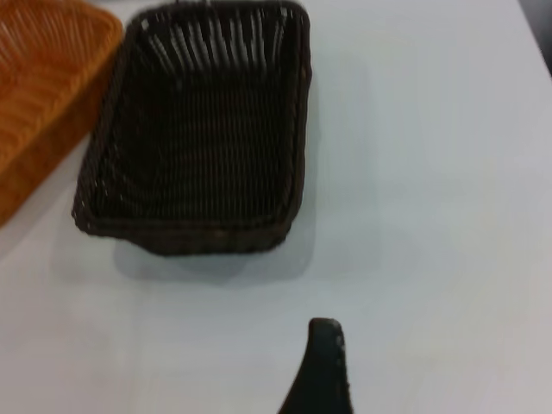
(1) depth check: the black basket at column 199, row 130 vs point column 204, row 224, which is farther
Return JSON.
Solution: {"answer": "black basket at column 199, row 130"}
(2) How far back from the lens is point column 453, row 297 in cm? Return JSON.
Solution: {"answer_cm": 48.0}
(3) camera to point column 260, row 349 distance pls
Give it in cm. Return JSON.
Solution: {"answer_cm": 47.8}
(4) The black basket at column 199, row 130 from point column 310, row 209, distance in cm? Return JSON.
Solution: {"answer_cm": 17.0}
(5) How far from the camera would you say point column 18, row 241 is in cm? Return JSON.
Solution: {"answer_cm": 56.5}
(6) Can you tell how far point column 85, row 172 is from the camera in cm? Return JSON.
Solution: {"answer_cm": 48.6}
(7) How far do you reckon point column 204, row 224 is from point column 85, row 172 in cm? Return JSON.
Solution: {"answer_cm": 13.3}
